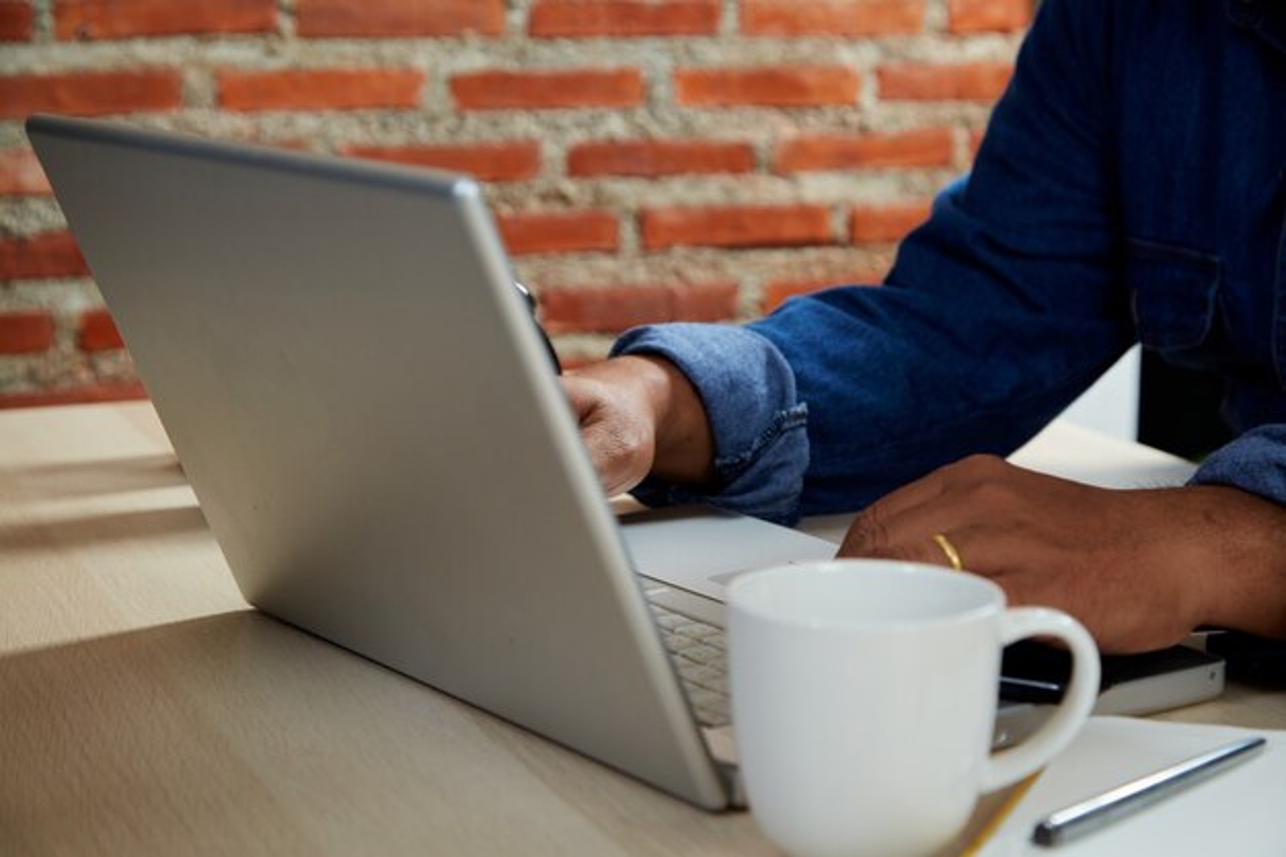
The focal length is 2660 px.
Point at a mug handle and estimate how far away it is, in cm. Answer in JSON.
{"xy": [1065, 710], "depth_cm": 103.6}
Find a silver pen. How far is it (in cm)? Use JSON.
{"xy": [1139, 794], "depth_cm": 106.2}
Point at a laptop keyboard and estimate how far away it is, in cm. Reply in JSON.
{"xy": [697, 664], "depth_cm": 119.4}
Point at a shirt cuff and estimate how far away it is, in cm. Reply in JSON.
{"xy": [734, 418], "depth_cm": 158.3}
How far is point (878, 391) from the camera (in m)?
1.705
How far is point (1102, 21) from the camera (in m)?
1.759
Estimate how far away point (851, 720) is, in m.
0.976
